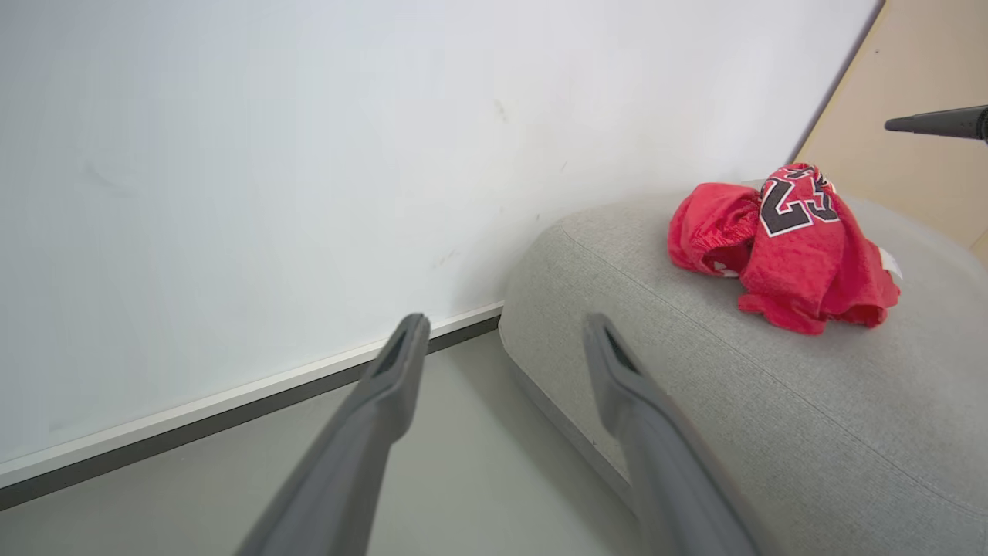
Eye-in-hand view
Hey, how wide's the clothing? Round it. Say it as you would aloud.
Fifteen centimetres.
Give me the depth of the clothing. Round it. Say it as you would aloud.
Thirty-six centimetres.
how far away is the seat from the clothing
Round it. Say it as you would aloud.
Sixteen centimetres.
